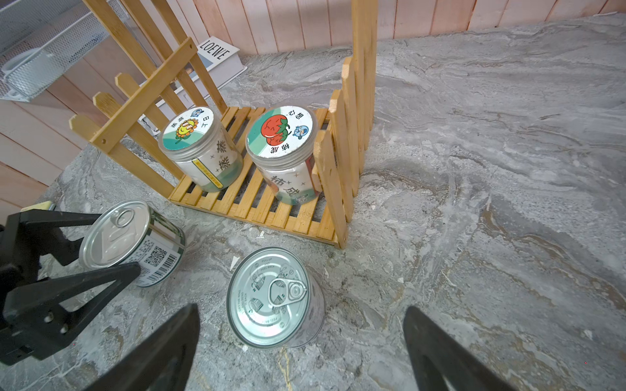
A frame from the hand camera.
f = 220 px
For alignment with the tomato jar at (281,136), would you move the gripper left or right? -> Left.
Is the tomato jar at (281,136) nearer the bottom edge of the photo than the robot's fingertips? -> No.
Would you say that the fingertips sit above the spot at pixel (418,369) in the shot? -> Yes.
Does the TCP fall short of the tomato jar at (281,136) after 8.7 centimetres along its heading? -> Yes.
